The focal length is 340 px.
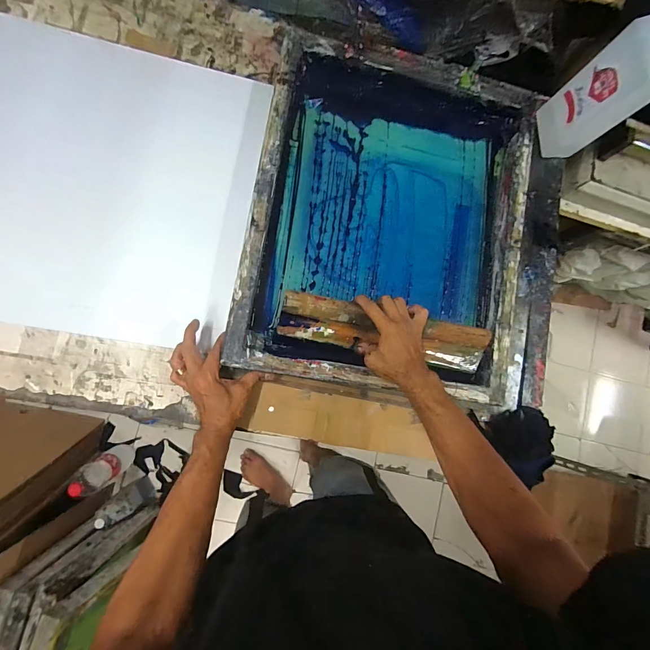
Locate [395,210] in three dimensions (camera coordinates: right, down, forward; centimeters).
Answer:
(12.2, -20.0, 59.1)

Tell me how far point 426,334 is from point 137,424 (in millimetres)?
1107

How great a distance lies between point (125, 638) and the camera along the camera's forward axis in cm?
30.2

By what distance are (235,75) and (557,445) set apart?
5.838ft

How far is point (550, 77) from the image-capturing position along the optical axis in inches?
29.36

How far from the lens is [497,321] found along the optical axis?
1.851 feet

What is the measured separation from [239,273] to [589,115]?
2.001ft

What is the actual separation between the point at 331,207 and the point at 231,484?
1076 mm

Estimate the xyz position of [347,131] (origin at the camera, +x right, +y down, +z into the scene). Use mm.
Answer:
(39, -335, 586)

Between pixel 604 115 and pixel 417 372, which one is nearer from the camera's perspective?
pixel 417 372

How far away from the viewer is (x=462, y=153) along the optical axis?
0.61m

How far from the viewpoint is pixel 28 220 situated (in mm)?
507

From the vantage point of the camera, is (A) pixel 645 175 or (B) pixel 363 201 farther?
(A) pixel 645 175

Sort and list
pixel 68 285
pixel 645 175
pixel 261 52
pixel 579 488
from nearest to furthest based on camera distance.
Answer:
pixel 68 285 < pixel 261 52 < pixel 645 175 < pixel 579 488

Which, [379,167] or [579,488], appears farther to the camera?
[579,488]

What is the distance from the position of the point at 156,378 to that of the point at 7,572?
70.5 cm

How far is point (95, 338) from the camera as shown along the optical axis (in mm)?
513

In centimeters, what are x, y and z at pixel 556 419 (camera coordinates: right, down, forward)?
(103.4, 42.2, 151.3)

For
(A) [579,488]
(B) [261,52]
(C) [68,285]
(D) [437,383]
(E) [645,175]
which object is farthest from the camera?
(A) [579,488]

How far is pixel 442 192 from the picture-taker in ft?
1.99

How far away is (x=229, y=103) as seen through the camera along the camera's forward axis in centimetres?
56.5

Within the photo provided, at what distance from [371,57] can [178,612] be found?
795 millimetres

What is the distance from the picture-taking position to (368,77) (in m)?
0.57
